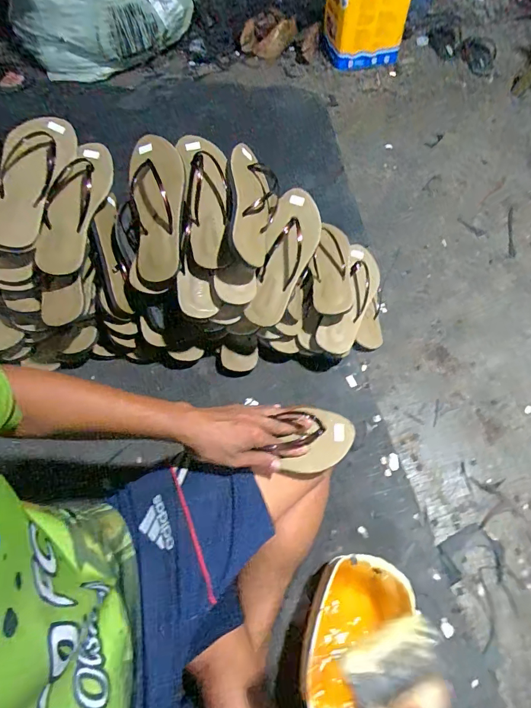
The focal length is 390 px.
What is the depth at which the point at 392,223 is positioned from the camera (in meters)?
1.049

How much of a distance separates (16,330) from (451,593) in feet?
2.765

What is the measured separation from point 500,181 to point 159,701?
1.388 metres

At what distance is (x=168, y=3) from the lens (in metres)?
1.167

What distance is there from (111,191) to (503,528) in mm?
887

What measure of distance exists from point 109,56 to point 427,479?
4.542ft

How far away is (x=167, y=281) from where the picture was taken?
2.097 feet

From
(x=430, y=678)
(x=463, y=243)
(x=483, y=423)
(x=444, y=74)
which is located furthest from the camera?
(x=444, y=74)

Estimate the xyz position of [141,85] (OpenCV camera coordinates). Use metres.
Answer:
(-0.399, -0.869, 1.258)

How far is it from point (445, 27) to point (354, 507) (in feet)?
5.784

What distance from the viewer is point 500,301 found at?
93.5cm

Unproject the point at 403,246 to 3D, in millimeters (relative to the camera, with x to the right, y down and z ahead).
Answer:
(357, -278, 1014)

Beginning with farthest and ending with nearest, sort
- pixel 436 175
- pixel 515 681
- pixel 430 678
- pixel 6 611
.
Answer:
pixel 436 175 > pixel 515 681 > pixel 430 678 > pixel 6 611

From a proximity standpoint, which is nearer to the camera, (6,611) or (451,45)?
(6,611)

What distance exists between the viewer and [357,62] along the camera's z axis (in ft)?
4.597

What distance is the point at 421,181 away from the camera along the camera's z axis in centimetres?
110.6

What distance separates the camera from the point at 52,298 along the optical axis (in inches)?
25.45

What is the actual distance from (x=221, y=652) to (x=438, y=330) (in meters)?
0.715

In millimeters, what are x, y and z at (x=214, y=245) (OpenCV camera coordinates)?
(-83, -175, 629)

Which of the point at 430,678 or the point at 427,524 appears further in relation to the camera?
the point at 427,524

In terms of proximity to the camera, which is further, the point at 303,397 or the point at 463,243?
the point at 463,243

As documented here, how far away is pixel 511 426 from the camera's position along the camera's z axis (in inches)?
29.62

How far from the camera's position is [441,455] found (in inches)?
28.40
